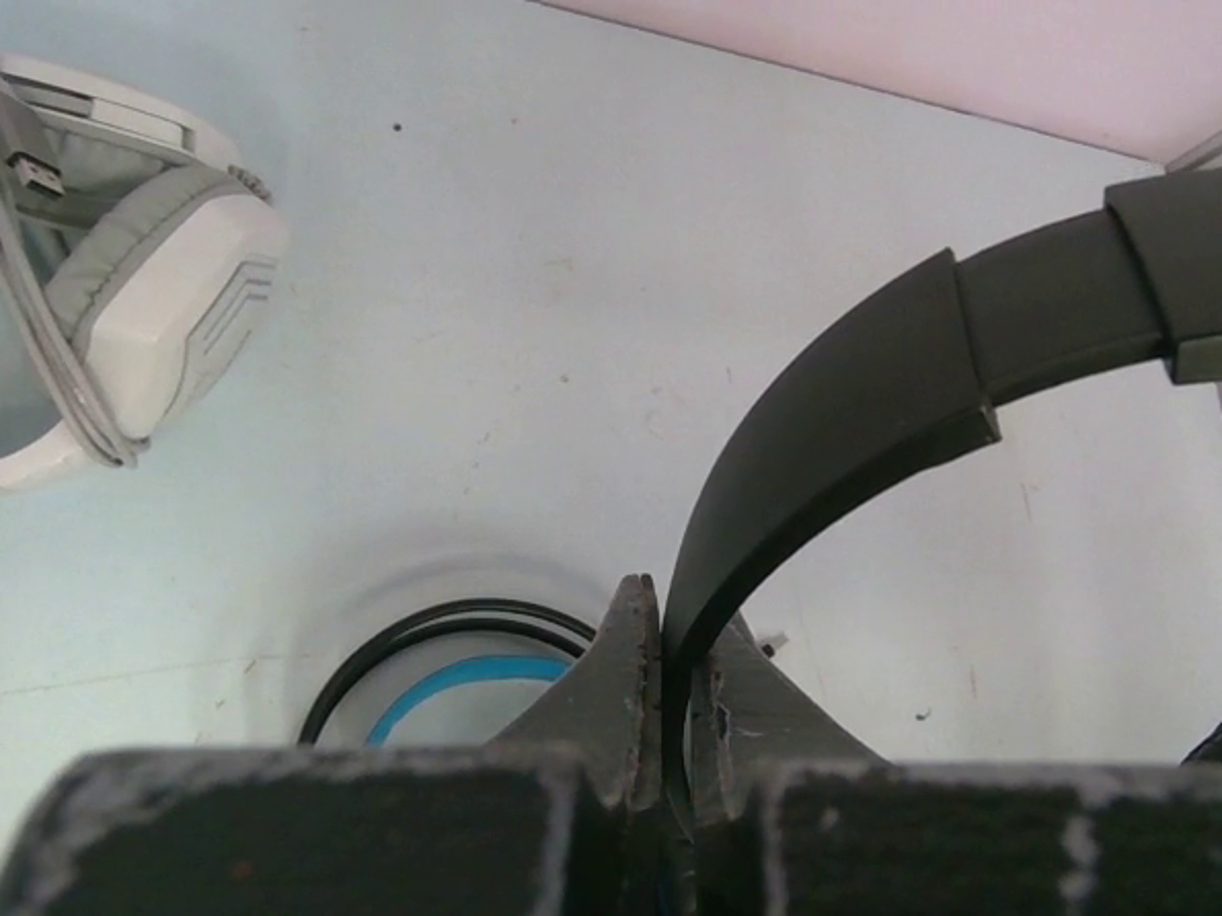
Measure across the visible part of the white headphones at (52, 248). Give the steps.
True size ≈ 15.5 cm
Edge pixels: (52, 66), (52, 477)
Apparent size = 477 - 66 = 411 px
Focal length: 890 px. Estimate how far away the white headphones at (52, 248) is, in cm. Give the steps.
Distance = focal length · true size / apparent size = 890 · 15.5 / 411 = 33.6 cm
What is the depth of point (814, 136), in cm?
62.0
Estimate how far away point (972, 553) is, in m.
0.591
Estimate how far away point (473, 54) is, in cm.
51.8
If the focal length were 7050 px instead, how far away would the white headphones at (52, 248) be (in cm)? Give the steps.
Distance = focal length · true size / apparent size = 7050 · 15.5 / 411 = 265.9 cm
